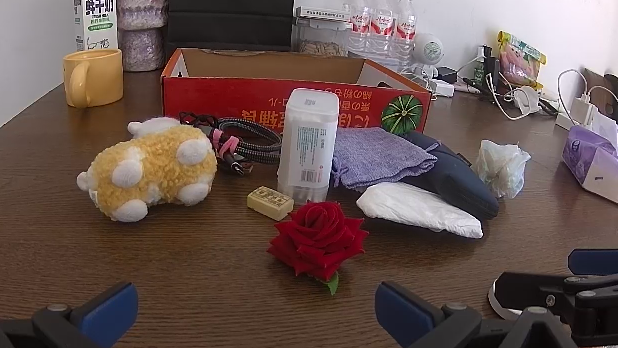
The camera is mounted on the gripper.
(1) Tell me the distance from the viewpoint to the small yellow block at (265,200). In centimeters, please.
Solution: 28.7 centimeters from the camera.
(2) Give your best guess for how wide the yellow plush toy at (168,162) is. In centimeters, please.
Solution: Approximately 6.6 centimeters.
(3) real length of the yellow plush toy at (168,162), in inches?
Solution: I'd say 3.7 inches.
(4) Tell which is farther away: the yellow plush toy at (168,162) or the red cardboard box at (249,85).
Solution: The more distant is the red cardboard box.
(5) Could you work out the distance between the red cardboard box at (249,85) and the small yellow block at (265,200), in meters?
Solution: ~0.161 meters
